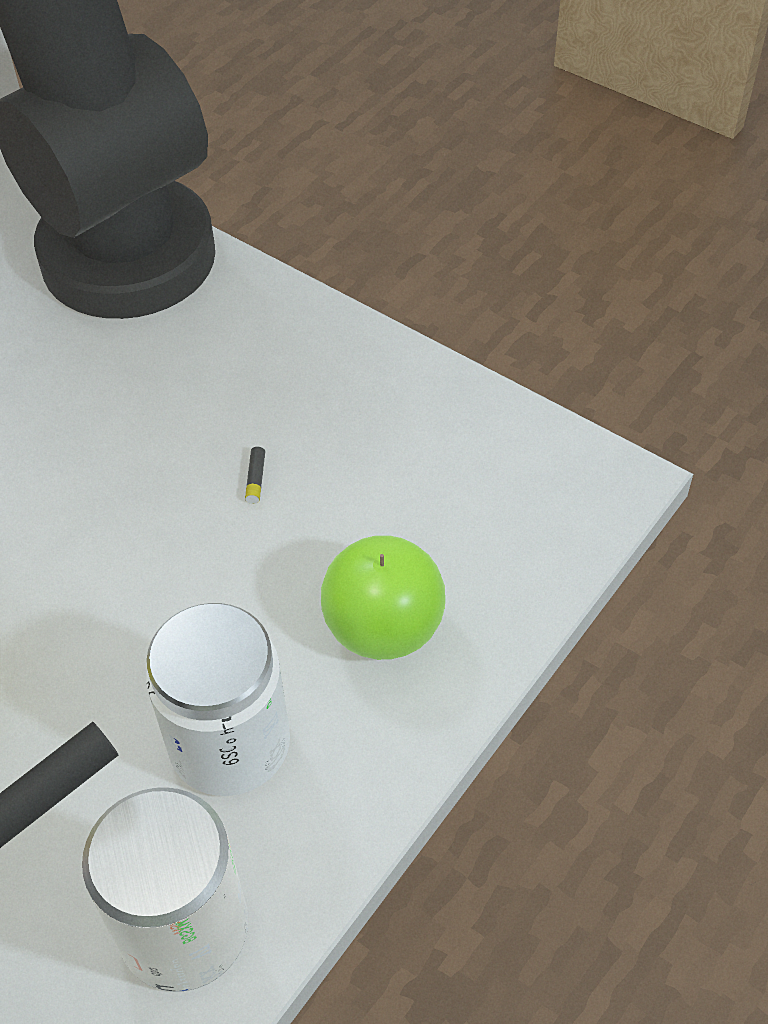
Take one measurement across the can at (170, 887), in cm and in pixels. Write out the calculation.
Real size ≈ 7.1 cm
Endpoints: (104, 922), (232, 856)
Apparent size = √((232 - 104)² + (922 - 856)²) = 144 px
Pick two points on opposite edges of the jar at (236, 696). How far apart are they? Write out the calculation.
Real size ≈ 7.2 cm
Endpoints: (154, 709), (282, 689)
Apparent size = √((282 - 154)² + (709 - 689)²) = 130 px
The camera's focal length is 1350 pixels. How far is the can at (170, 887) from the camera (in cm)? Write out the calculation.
Distance = focal length × real size / apparent size = 1350 × 7.1 / 144 = 66.6 cm
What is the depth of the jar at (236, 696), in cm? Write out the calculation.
Distance = focal length × real size / apparent size = 1350 × 7.2 / 130 = 74.8 cm
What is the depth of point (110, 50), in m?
0.93
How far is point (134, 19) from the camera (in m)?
2.33
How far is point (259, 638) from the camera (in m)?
0.75
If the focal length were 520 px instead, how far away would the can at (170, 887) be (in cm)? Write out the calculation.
Distance = focal length × real size / apparent size = 520 × 7.1 / 144 = 25.6 cm
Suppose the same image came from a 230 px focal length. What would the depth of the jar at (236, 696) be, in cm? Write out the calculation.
Distance = focal length × real size / apparent size = 230 × 7.2 / 130 = 12.7 cm
